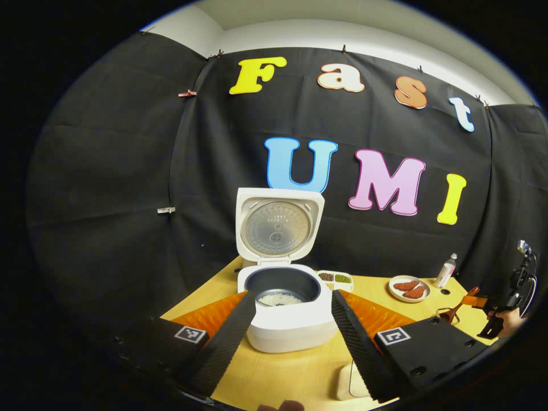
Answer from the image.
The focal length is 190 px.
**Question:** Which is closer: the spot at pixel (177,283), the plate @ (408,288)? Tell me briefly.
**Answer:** The plate @ (408,288) is closer to the camera.

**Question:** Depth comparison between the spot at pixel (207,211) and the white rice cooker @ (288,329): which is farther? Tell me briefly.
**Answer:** That's the spot at pixel (207,211).

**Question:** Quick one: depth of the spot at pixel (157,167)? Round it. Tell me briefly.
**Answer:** I'd estimate 0.75 meters.

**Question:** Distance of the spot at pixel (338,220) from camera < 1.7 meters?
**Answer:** yes

